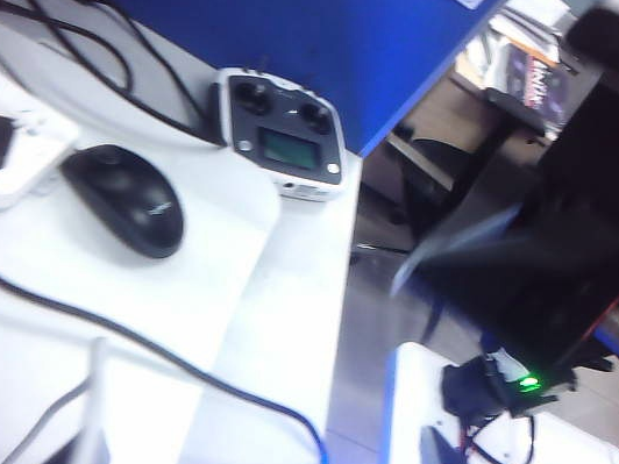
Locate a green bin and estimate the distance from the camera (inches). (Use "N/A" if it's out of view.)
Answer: N/A
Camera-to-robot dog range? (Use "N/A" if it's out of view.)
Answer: N/A
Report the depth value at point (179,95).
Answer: I'd estimate 24.4 inches.
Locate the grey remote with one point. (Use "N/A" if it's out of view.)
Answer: (280,133)
